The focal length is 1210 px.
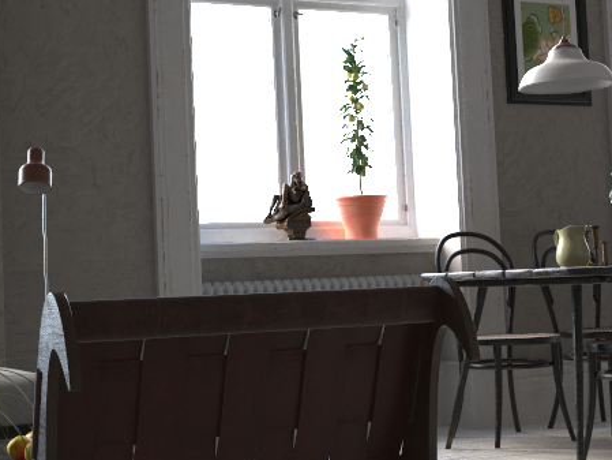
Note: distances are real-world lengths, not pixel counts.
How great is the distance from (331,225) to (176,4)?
55.3 inches

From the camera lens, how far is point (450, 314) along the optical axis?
146cm

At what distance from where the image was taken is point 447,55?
230 inches

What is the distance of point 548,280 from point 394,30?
6.54 feet

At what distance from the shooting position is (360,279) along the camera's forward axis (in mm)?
5670

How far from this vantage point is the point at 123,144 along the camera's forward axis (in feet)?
16.4

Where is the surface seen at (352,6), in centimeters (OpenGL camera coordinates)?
(23, 112, -605)

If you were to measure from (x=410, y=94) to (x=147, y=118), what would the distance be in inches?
63.6

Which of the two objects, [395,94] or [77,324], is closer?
[77,324]

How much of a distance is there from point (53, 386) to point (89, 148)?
12.3ft

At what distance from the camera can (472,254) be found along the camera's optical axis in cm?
579

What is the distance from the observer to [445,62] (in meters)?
5.87

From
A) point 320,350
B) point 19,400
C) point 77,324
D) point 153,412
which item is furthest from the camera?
point 19,400

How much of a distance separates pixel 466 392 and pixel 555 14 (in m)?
1.95

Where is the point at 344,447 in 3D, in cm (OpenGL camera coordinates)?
(5, -27, -151)

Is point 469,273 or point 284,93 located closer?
point 469,273

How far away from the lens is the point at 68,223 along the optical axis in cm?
487

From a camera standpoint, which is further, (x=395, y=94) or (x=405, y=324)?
(x=395, y=94)

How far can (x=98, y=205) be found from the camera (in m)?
4.93

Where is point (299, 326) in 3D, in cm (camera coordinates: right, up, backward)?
(-1, -11, -139)

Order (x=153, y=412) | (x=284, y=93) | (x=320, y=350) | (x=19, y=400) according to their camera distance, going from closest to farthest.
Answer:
(x=153, y=412)
(x=320, y=350)
(x=19, y=400)
(x=284, y=93)

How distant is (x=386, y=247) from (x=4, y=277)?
1905 millimetres

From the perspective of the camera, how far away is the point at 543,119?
239 inches
